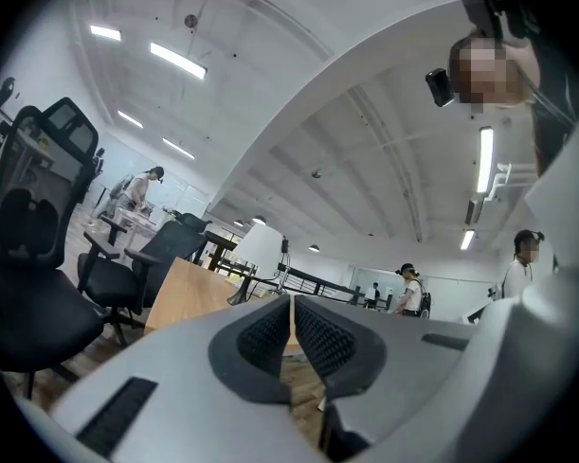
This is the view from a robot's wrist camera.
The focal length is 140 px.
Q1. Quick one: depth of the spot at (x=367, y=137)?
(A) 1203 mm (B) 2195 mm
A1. (B)

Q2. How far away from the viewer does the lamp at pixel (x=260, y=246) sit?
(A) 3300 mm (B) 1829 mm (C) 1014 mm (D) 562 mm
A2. (D)

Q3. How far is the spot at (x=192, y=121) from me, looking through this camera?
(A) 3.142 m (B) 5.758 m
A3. (A)

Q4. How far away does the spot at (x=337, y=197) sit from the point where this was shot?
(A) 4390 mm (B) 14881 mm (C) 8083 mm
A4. (A)

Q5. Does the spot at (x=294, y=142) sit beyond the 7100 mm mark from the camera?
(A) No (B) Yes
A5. (A)

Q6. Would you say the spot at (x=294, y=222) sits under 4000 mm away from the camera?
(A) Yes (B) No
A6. (B)

